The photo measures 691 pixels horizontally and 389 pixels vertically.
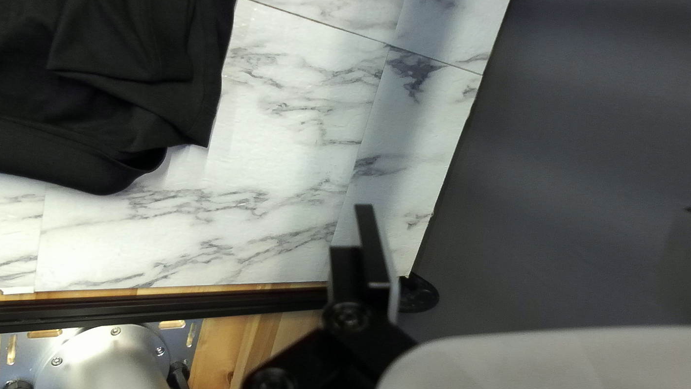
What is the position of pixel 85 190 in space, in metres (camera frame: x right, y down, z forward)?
(-0.203, -0.003, 0.390)

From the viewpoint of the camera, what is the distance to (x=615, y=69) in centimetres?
55.4

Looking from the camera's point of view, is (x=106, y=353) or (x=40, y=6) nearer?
(x=40, y=6)

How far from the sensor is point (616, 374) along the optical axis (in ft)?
0.236

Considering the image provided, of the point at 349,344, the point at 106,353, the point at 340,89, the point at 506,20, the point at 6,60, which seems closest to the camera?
the point at 349,344

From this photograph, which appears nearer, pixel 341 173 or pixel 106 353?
pixel 106 353

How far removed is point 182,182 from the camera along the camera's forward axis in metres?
0.463

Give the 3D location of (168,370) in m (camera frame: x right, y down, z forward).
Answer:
(-0.160, 0.159, 0.450)

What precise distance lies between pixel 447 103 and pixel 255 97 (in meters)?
0.256

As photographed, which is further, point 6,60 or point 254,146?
point 254,146

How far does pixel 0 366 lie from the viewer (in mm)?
423

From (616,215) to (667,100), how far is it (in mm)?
118

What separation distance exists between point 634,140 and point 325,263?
344mm

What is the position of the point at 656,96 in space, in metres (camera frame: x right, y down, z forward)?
(0.298, -0.094, 0.525)

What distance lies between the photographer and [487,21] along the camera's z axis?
619 millimetres

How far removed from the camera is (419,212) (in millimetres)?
675

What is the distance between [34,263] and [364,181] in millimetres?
344

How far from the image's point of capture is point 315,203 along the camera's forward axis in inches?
22.26

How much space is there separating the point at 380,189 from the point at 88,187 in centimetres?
33.1

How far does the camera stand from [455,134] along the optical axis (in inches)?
25.95

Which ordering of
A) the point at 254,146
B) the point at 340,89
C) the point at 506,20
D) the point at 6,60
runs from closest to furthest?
the point at 6,60 → the point at 254,146 → the point at 340,89 → the point at 506,20

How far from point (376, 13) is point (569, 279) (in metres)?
0.349

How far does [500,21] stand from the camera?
0.631 metres
